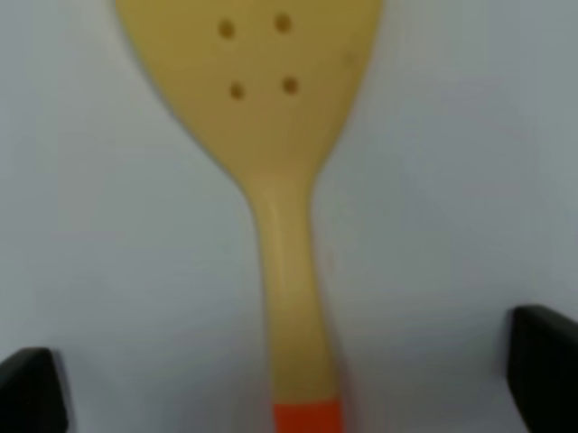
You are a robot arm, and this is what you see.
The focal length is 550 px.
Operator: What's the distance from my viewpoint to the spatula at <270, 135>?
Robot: Looking through the camera, the spatula at <270, 135> is about 11 cm away.
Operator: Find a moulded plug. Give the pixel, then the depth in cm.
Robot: No moulded plug in view, so I can't say.
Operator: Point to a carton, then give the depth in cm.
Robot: There isn't a carton in this view.
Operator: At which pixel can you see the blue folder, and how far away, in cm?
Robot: I don't see any blue folder in this image.
